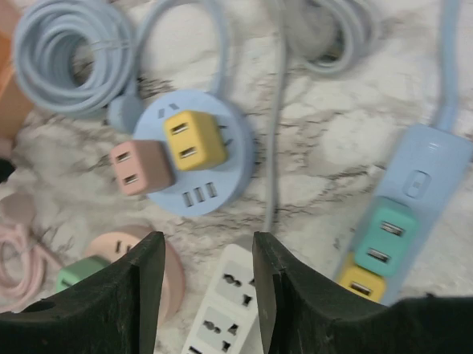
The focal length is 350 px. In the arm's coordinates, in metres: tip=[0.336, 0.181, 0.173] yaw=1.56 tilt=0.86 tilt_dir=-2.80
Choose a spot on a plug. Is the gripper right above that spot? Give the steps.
Plug: at (191, 128)
Where the gripper would land: (286, 201)
Gap right in the picture ≈ -0.052 m
Gap up in the picture ≈ 0.056 m
Picture right, in the arm's axes = (cos(yaw), sin(yaw)) = (cos(1.56), sin(1.56)) = (0.011, 1.000)
Picture up, in the arm's axes = (-sin(yaw), cos(yaw)) = (-1.000, 0.011)
Move = gap right × picture right + gap up × picture up = -0.052 × (0.011, 1.000) + 0.056 × (-1.000, 0.011) = (-0.057, -0.051) m
New position = tip + move = (0.336, 0.181) + (-0.057, -0.051) = (0.279, 0.130) m
Length of the move = √((-0.057)² + (-0.051)²) = 0.076 m
Lined up (within 0.02 m)? 0.076 ≥ 0.02, so no
